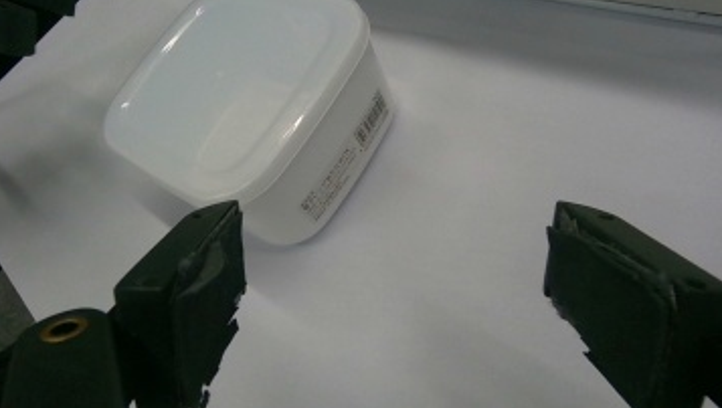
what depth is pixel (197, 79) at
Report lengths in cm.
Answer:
20.9 centimetres
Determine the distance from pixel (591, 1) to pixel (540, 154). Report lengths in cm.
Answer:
9.0 centimetres
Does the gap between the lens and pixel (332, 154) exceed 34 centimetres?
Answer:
no
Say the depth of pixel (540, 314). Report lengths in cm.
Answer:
17.0 centimetres
